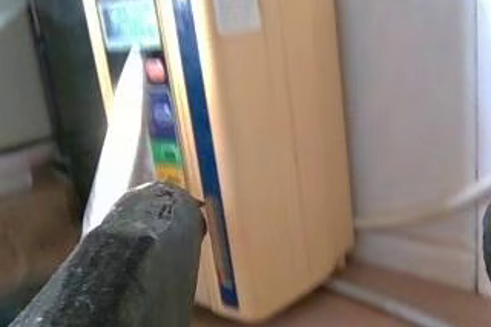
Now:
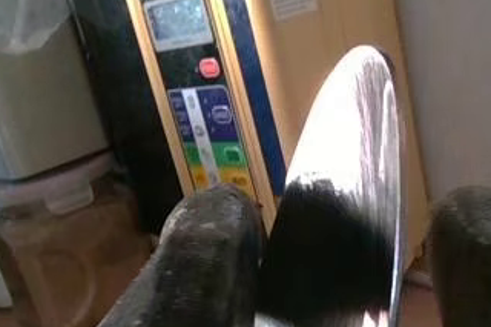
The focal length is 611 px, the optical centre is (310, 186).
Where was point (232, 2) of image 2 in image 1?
[181, 13]
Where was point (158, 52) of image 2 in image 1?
[109, 51]
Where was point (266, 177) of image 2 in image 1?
[198, 178]
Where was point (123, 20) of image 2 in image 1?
[78, 17]
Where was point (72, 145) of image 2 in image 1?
[16, 130]
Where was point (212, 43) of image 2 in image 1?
[160, 49]
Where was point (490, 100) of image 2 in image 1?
[415, 128]
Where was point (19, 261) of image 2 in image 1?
out of view
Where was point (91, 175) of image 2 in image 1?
[32, 161]
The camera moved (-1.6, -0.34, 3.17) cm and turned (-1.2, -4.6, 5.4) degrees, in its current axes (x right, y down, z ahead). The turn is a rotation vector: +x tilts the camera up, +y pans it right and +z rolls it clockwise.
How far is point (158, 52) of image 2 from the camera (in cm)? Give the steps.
Match in image 1: (109, 51)
Lens distortion: small
Without the rotation = (109, 51) rotated by (1.2, 4.6, -5.4) degrees = (149, 58)
Disparity in x = 149 - 158 = -9 px, too small to triangulate
Depth by eye: about 44.6 cm
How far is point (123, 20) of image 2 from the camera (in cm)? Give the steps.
Match in image 1: (78, 17)
Lens distortion: small
Without the rotation = (78, 17) rotated by (1.2, 4.6, -5.4) degrees = (116, 28)
Disparity in y = 28 - 20 = 8 px, too small to triangulate
Depth by eye: about 47.0 cm
